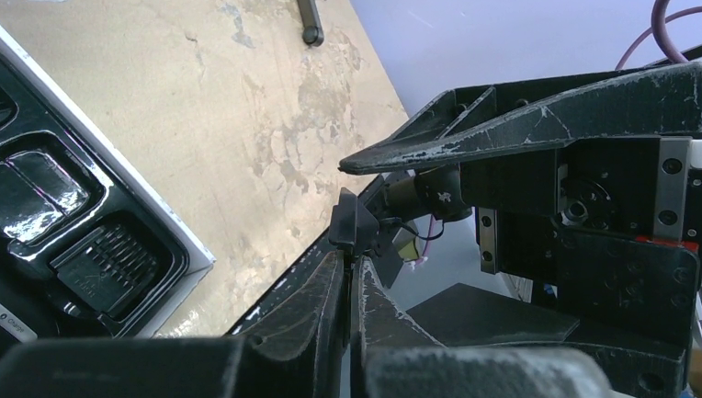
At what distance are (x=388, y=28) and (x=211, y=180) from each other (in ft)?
1.791

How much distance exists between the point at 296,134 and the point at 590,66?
1.738 ft

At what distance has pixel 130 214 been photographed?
0.262m

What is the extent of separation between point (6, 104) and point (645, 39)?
2.614ft

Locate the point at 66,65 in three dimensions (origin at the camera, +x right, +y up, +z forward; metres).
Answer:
(-0.219, 0.103, 0.311)

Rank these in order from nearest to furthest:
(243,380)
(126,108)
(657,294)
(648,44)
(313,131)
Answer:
(243,380) → (657,294) → (126,108) → (313,131) → (648,44)

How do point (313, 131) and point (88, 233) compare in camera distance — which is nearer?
point (88, 233)

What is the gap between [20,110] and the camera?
0.231 meters

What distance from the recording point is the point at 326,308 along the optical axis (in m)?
0.092

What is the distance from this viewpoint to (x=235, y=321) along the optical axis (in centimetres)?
35.8

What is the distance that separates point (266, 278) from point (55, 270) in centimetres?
19.5

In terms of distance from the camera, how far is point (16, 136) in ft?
0.745

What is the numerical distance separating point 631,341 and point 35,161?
313 millimetres

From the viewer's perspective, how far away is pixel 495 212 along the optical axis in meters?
0.198

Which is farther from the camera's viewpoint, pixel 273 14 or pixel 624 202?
pixel 273 14

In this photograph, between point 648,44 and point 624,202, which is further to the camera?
point 648,44

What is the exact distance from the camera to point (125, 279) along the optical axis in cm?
25.2

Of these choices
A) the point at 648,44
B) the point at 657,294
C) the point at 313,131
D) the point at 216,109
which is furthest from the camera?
the point at 648,44

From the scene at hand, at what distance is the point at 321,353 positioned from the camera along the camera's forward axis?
0.070m

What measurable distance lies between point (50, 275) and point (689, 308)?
0.304 metres

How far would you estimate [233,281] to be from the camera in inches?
14.54

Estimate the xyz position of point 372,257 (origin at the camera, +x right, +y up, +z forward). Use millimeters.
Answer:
(30, -80, 538)

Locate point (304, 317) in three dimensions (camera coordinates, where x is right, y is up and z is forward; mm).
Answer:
(-10, -25, 86)
